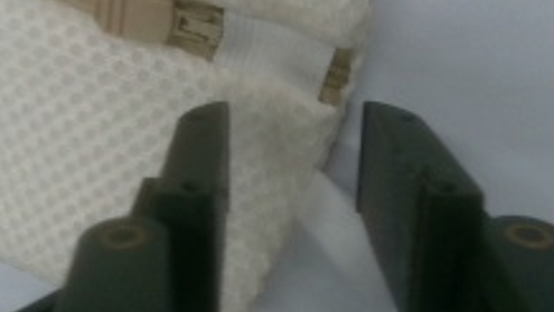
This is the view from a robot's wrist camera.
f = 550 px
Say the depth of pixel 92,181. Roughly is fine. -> 14 cm
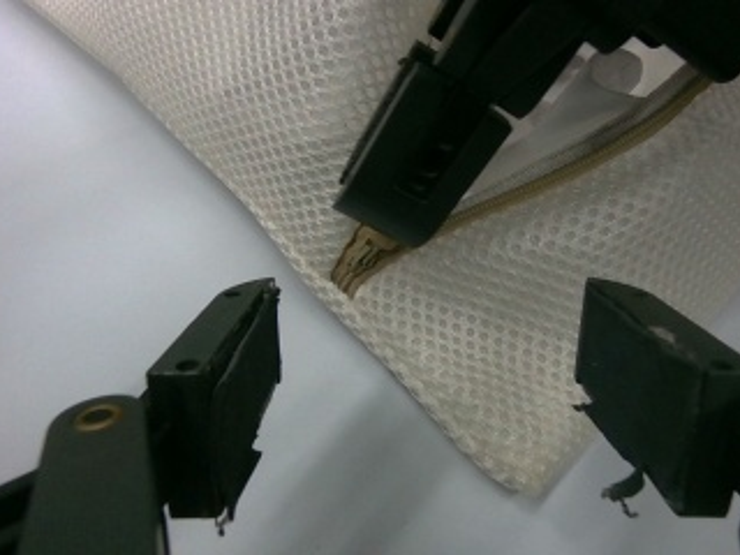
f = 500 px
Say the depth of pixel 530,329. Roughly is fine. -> 15 cm
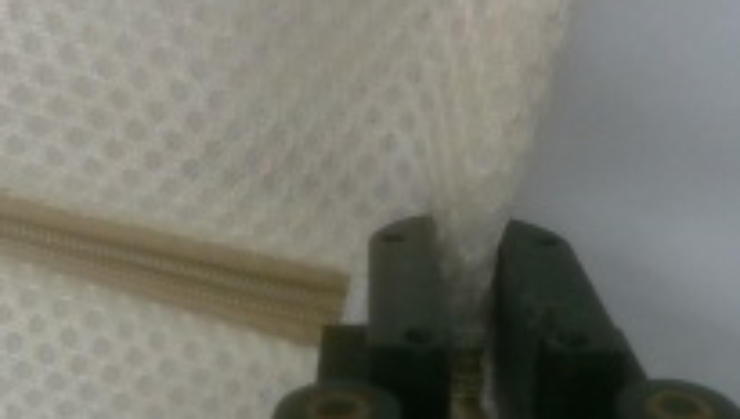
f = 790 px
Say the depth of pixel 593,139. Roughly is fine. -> 14 cm
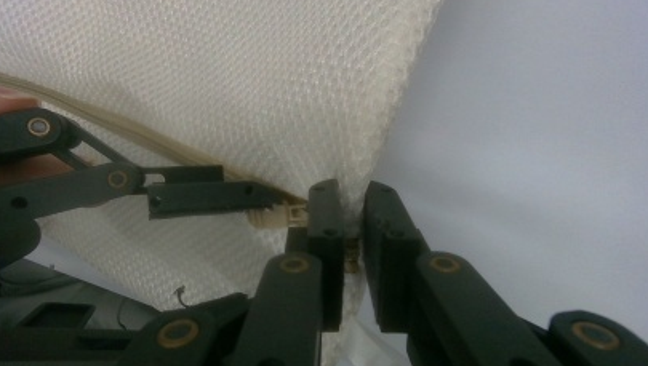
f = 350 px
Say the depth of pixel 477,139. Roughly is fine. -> 17 cm
